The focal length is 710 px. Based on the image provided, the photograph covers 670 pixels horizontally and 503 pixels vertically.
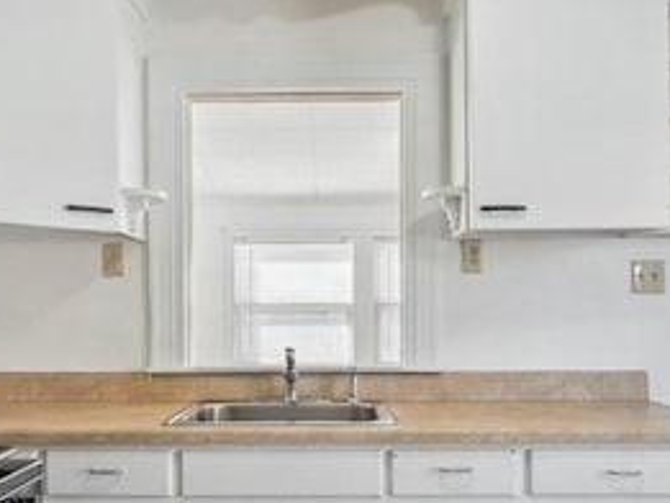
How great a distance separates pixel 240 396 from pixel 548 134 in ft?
4.14

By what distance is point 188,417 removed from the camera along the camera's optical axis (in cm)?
209

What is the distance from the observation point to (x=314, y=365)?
238 centimetres

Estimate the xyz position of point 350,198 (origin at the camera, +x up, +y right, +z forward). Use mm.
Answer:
(293, 96, 4350)

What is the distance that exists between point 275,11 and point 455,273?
107cm

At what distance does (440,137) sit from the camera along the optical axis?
2459 millimetres

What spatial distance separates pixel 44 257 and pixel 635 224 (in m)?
1.88

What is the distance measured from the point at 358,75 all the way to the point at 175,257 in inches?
34.0

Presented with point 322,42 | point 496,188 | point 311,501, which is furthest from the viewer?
point 322,42

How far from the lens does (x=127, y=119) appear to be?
2244 millimetres

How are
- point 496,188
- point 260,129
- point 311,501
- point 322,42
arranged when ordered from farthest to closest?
point 260,129 → point 322,42 → point 496,188 → point 311,501

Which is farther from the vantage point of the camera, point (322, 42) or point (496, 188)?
point (322, 42)

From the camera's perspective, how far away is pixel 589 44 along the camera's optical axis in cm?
215

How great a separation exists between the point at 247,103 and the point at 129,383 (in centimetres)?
104

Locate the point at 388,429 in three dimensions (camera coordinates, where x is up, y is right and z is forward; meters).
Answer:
(-0.46, 0.14, 1.77)

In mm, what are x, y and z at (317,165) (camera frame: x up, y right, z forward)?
(457, -97, 4075)

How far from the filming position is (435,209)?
2.42 m

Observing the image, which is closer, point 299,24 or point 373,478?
point 373,478

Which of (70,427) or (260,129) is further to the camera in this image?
(260,129)

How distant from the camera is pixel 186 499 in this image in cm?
175

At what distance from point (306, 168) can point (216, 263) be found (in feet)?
2.79

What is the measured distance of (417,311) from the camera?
94.3 inches

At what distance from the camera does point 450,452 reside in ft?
5.82
